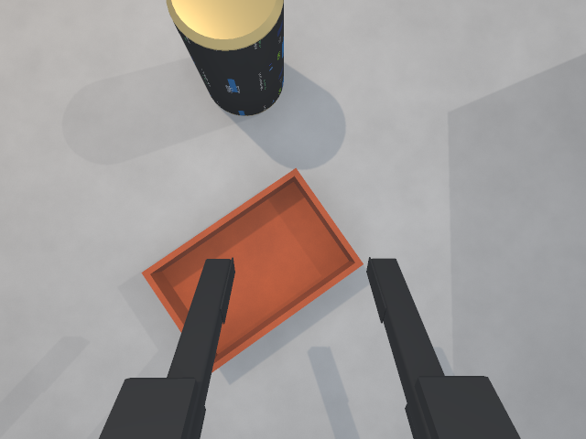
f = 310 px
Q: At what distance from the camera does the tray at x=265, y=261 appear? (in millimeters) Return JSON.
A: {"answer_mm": 286}
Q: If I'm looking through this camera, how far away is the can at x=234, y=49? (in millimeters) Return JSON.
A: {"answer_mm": 193}
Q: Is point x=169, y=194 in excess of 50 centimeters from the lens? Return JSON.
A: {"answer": false}
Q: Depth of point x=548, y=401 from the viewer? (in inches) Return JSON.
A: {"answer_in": 11.3}
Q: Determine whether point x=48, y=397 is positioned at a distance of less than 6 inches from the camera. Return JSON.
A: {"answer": false}
